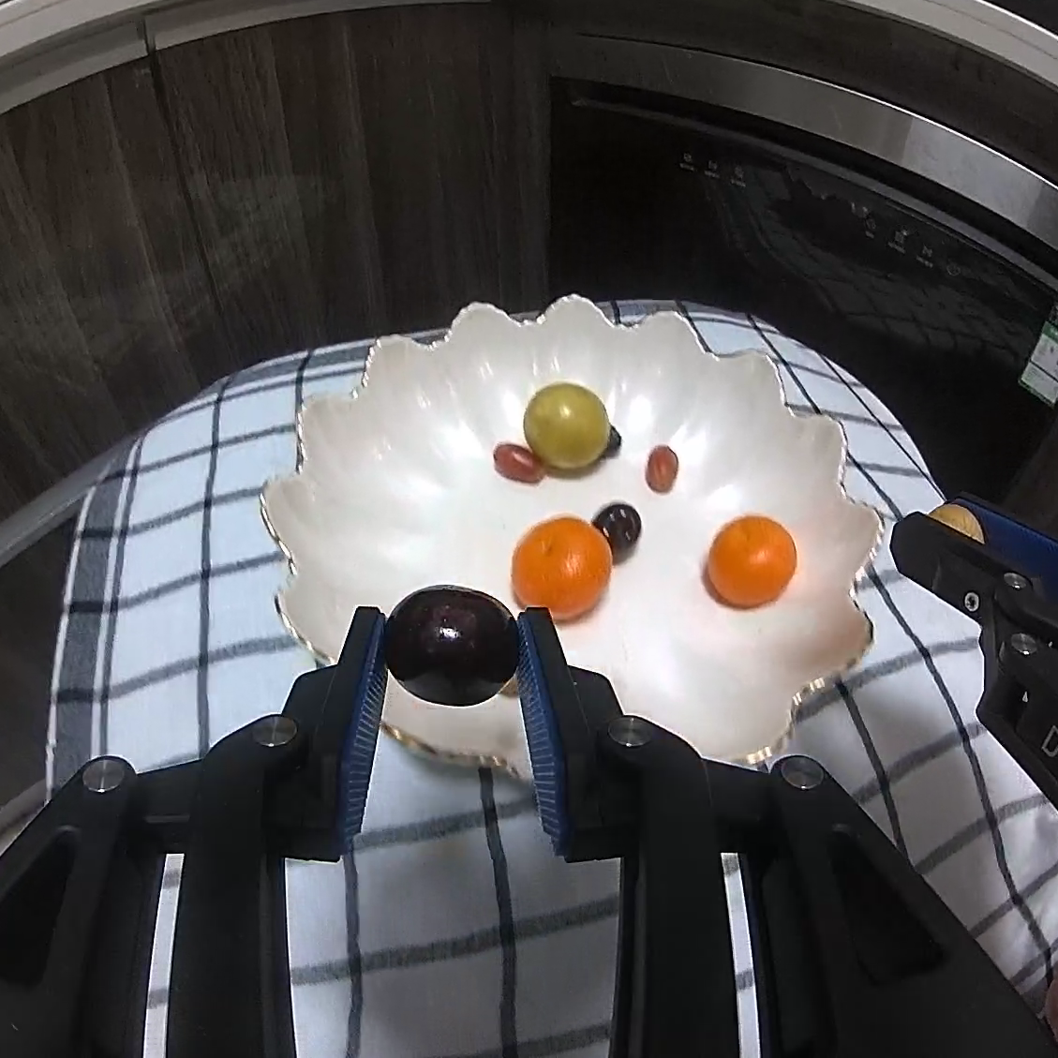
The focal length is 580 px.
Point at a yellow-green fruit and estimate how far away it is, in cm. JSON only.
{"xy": [569, 425], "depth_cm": 30.2}
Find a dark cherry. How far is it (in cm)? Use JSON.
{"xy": [449, 641], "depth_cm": 10.9}
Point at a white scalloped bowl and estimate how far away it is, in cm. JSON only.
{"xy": [397, 501], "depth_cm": 30.9}
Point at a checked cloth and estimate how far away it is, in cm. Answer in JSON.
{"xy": [454, 937], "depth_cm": 17.1}
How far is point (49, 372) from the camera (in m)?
0.376
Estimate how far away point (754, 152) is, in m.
0.402
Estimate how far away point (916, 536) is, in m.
0.121
